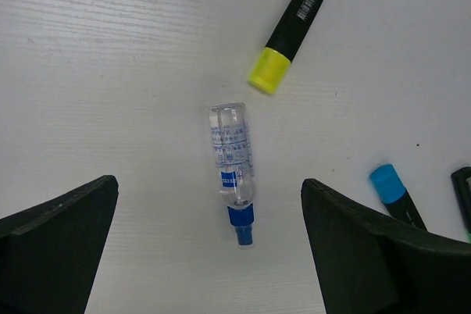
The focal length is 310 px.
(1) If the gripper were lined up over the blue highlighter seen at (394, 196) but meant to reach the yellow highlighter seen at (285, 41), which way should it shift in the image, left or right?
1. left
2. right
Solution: 1.
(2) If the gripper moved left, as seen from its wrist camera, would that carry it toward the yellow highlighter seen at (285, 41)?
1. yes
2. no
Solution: 2.
